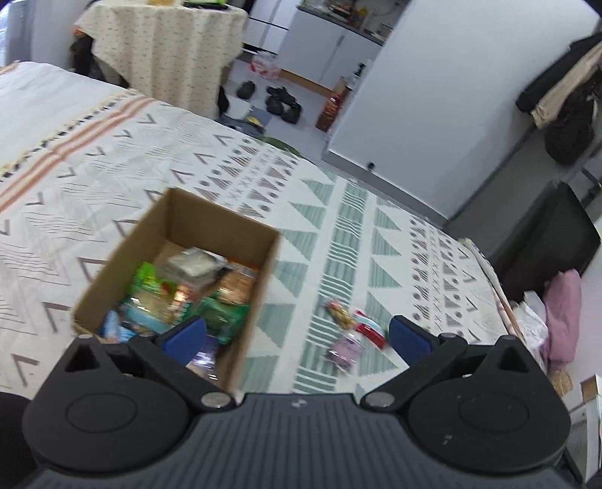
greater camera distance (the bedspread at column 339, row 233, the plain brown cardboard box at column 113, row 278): bedspread
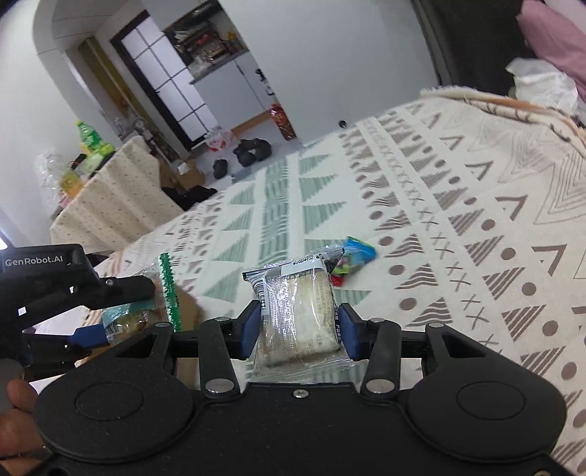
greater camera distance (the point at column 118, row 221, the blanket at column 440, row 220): point at column 118, row 221
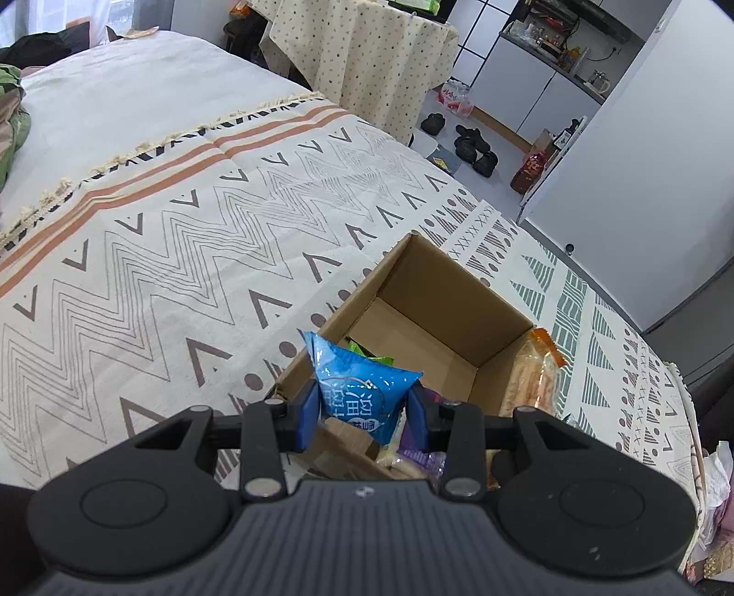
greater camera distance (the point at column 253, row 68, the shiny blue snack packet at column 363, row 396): point at column 253, row 68
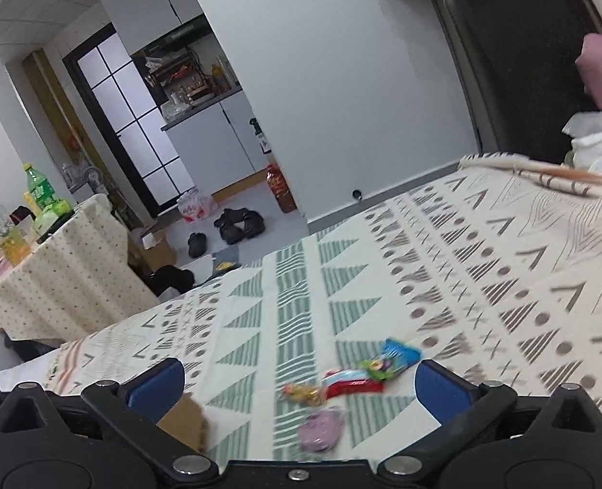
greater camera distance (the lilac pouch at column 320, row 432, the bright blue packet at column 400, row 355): bright blue packet
